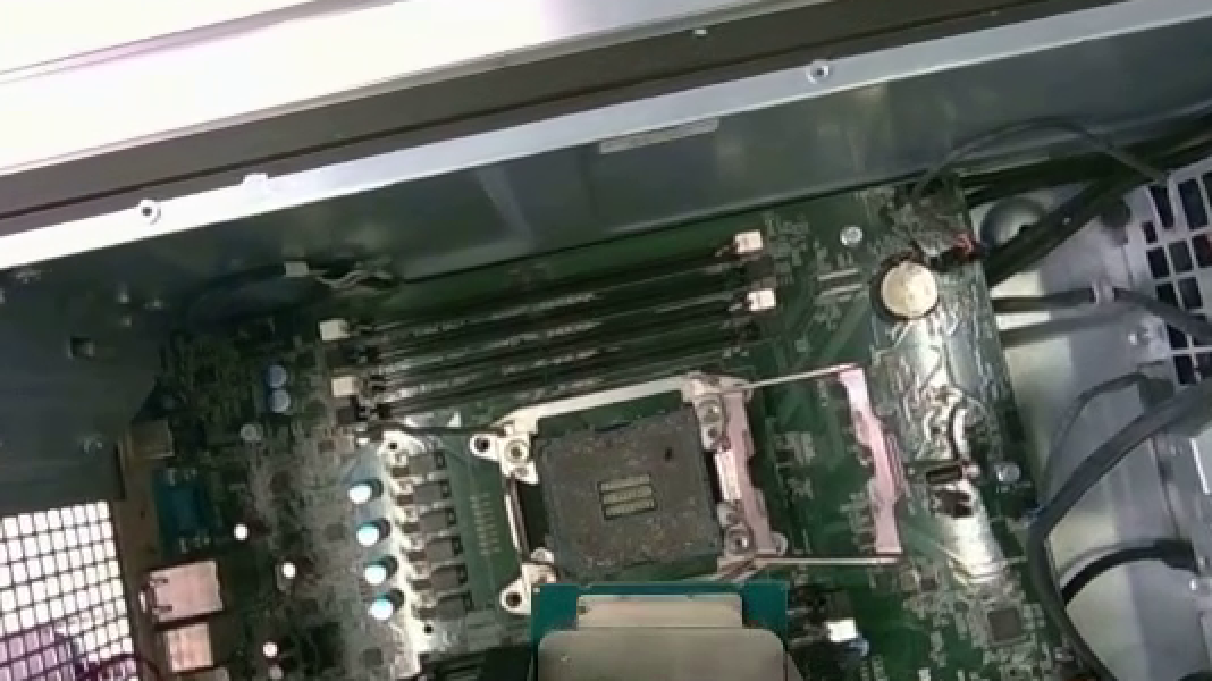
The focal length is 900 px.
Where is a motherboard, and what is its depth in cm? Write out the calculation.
Position in the image: (756, 396)
Opposite edges: (152, 606), (1029, 470)
Size in pixels = √((1029 - 152)² + (606 - 470)²) = 887 px
Actual size ≈ 30.2 cm
Distance = focal length · actual size / size in pixels = 900 · 30.2 / 887 = 30.6 cm
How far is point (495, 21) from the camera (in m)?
0.357
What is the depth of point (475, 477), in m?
0.322
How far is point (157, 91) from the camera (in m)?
0.356
